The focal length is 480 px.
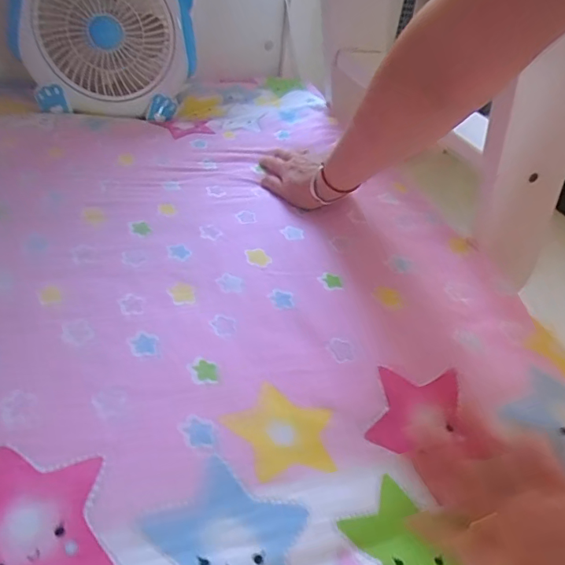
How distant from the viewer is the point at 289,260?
515 millimetres

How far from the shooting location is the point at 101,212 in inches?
21.20

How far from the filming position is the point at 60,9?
63.2cm

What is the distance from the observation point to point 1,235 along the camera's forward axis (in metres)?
0.48

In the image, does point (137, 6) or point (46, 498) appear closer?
point (46, 498)

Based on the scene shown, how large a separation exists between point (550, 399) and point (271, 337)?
24.1 cm

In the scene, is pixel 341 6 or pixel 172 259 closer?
pixel 172 259

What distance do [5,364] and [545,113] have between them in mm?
509

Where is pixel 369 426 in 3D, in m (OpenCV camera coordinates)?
(0.071, 0.117, 0.390)

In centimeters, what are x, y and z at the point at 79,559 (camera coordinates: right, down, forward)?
(-12.1, 16.5, 29.3)

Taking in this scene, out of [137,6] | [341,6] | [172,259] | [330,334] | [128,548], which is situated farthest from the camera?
[341,6]

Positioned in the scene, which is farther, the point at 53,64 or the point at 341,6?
the point at 341,6

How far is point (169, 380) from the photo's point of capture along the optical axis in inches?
15.28

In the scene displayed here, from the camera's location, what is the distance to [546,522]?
32.7 cm

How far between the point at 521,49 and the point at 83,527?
404 mm

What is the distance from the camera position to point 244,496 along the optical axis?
336mm

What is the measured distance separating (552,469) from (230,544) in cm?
24.0

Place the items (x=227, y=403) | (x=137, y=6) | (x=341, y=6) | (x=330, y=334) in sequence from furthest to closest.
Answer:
(x=341, y=6), (x=137, y=6), (x=330, y=334), (x=227, y=403)

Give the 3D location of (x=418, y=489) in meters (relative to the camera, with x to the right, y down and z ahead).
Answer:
(0.104, 0.158, 0.367)

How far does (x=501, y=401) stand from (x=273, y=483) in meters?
0.20

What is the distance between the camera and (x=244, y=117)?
2.494ft

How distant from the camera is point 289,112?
2.549ft

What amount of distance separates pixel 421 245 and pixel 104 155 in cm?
41.0
